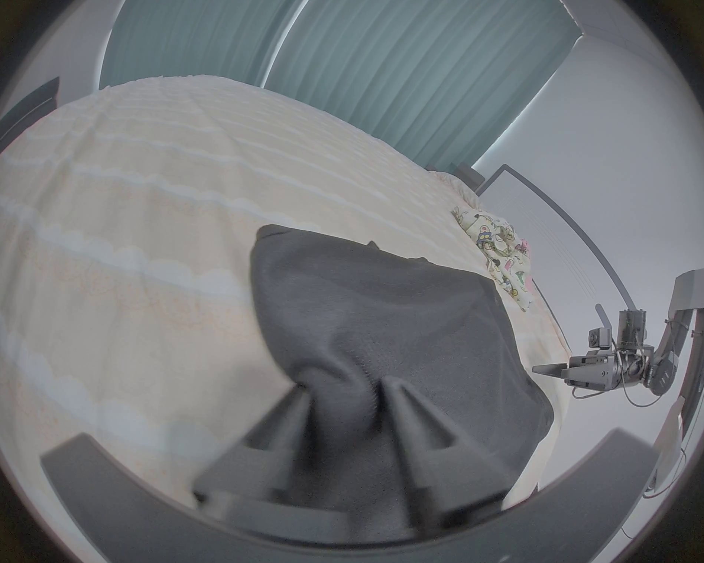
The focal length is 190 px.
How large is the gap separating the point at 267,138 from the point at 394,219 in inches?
9.17

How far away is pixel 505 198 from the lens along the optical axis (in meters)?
1.121

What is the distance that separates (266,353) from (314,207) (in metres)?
0.147

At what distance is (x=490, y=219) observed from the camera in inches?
19.05

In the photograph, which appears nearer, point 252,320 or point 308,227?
point 252,320

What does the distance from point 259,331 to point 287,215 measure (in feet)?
0.341

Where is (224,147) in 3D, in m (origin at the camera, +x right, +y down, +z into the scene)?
(-0.148, -0.157, 0.171)

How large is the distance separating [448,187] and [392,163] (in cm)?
68.5

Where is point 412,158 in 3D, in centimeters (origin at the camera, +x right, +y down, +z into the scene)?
(51.3, -104.5, 143.4)

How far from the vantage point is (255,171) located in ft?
0.563

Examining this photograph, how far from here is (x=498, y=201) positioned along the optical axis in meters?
1.168

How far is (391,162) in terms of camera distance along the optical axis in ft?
1.960

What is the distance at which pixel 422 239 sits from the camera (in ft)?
0.924

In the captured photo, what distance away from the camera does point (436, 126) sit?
1.188 metres

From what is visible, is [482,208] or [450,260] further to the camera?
[482,208]

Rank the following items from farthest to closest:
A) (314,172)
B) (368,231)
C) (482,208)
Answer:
(482,208) → (314,172) → (368,231)

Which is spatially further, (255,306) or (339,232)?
(339,232)

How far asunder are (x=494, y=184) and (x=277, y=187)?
1.715m

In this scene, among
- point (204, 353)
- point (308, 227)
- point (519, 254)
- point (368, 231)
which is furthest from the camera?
point (519, 254)

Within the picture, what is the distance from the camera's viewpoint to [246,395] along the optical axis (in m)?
0.071

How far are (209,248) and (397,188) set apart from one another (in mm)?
393

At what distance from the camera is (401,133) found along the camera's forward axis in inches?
48.94

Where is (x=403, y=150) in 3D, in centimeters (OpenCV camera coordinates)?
(42.2, -107.1, 136.0)
